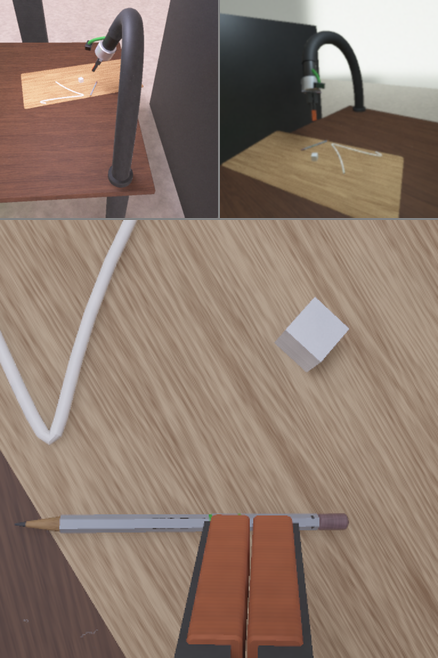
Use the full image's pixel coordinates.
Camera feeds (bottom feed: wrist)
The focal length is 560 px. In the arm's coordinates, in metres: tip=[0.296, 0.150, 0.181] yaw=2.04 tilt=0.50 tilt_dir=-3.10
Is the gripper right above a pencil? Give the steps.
Pencil: pixel (169, 523)
Going straight down, the gripper lands at: (198, 524)
Offset right in the picture ≈ -0.013 m
Offset up in the picture ≈ 0.001 m
Picture right, in the arm's axes = (cos(yaw), sin(yaw)) = (cos(2.04), sin(2.04)) = (-0.452, 0.892)
Picture up, in the arm's axes = (-sin(yaw), cos(yaw)) = (-0.892, -0.452)
Move = offset right × picture right + offset up × picture up = -0.013 × (-0.452, 0.892) + 0.001 × (-0.892, -0.452) = (0.005, -0.012) m
Target = tip + move = (0.296, 0.150) + (0.005, -0.012) = (0.301, 0.138) m
Distance to move = √(0.005² + (-0.012)²) = 0.013 m
Lined up (within 0.02 m)? 0.013 < 0.02, so yes
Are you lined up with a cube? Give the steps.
Cube: pixel (312, 335)
Going straight down, the gripper lands at: (198, 524)
Offset right in the picture ≈ 0.047 m
Offset up in the picture ≈ 0.083 m
Picture right, in the arm's axes = (cos(yaw), sin(yaw)) = (cos(2.04), sin(2.04)) = (-0.452, 0.892)
Picture up, in the arm's axes = (-sin(yaw), cos(yaw)) = (-0.892, -0.452)
Move = offset right × picture right + offset up × picture up = 0.047 × (-0.452, 0.892) + 0.083 × (-0.892, -0.452) = (-0.095, 0.004) m
Target = tip + move = (0.296, 0.150) + (-0.095, 0.004) = (0.201, 0.154) m
Distance to move = √((-0.095)² + 0.004²) = 0.095 m
Lined up (within 0.02 m)? 0.095 ≥ 0.02, so no
